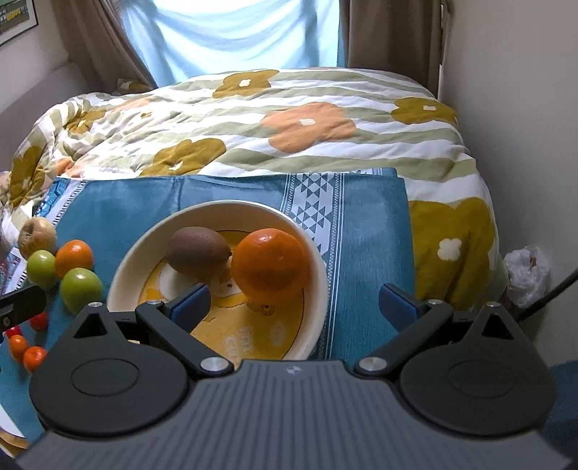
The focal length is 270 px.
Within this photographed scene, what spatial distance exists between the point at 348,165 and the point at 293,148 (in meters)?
0.164

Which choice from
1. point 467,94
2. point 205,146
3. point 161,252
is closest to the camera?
point 161,252

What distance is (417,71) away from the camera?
1110 millimetres

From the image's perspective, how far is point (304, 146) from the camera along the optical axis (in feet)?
2.373

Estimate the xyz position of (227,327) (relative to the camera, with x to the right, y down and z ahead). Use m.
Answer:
(-0.056, 0.091, 0.215)

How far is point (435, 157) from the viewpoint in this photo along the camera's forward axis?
59.3 cm

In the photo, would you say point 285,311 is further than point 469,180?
No

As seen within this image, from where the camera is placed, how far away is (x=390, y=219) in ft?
0.888

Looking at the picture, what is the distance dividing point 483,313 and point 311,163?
63.0 centimetres

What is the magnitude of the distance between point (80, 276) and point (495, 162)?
1.063m

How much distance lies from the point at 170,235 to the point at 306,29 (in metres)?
1.436

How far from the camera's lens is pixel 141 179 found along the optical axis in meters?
0.382

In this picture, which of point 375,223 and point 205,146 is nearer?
point 375,223

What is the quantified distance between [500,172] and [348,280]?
2.628 ft

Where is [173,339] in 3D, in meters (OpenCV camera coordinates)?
(-0.034, 0.034, 0.067)

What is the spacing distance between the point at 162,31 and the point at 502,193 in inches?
74.97

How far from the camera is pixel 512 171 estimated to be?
605 millimetres

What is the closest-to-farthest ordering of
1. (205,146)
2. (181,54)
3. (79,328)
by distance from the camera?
1. (79,328)
2. (205,146)
3. (181,54)

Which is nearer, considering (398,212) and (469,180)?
(398,212)

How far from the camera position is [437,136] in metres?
0.641

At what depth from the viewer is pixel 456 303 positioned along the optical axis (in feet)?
1.395

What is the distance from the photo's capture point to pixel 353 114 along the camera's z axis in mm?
799

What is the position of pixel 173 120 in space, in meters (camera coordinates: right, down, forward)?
(-0.471, -0.405, 0.948)
